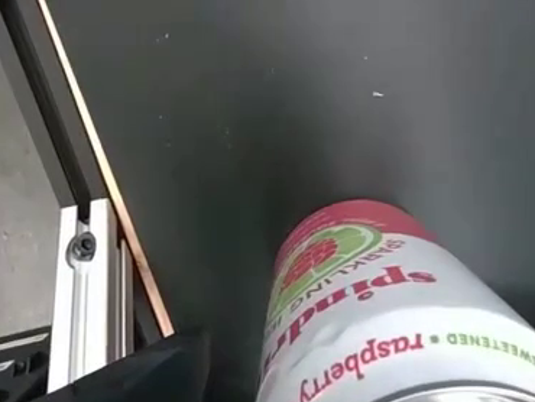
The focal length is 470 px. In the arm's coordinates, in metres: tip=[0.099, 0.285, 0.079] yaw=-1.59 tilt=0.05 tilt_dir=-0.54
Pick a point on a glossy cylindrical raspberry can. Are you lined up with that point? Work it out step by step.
Glossy cylindrical raspberry can: pixel (412, 376)
Spot straight below the gripper: (379, 340)
Error right in the image ≈ 0.001 m
Error up in the image ≈ 0.010 m, ignoring height (the point only appears below the landing spot because of the viewpoint)
Image right, in the arm's axes = (cos(yaw), sin(yaw)) = (cos(-1.59), sin(-1.59)) = (-0.019, -1.000)
Image up, in the arm's axes = (-sin(yaw), cos(yaw)) = (1.000, -0.019)
Move = error right × image right + error up × image up = 0.001 × (-0.019, -1.000) + 0.010 × (1.000, -0.019) = (0.010, -0.001) m
Target = tip + move = (0.099, 0.285) + (0.010, -0.001) = (0.109, 0.284) m
Distance to move = √(0.010² + (-0.001)²) = 0.010 m
Lined up (within 0.02 m)? 0.010 < 0.02, so yes
